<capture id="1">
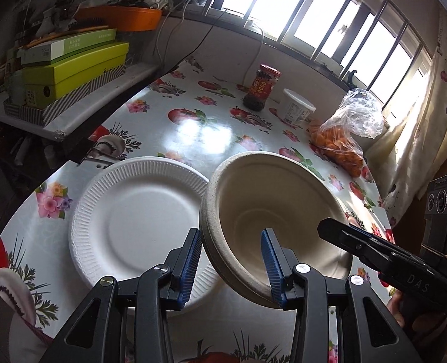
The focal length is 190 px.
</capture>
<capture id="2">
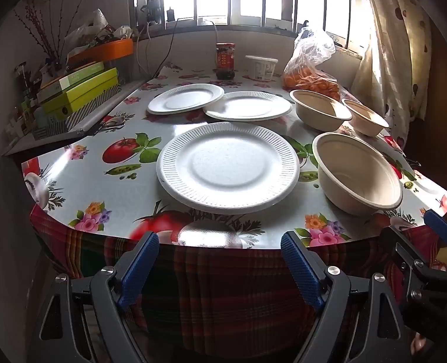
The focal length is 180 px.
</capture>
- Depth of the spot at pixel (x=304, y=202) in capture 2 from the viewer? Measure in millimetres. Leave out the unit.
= 185
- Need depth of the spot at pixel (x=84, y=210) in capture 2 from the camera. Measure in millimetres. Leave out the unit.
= 171
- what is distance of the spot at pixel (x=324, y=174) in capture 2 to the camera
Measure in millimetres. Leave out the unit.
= 160
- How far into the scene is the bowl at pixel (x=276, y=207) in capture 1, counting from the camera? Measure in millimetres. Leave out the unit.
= 175
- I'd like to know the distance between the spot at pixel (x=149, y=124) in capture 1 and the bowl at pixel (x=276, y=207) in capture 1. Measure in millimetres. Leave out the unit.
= 264
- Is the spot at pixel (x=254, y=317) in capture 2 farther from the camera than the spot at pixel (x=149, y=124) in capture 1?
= no
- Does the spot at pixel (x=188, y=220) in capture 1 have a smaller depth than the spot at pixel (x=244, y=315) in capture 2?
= no
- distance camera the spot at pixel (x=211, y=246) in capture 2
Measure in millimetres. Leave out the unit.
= 145
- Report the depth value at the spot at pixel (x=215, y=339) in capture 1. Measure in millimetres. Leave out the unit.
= 133
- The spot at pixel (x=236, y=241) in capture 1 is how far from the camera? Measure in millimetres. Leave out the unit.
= 151
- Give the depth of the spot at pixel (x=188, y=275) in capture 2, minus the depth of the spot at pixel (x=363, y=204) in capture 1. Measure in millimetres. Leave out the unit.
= -268
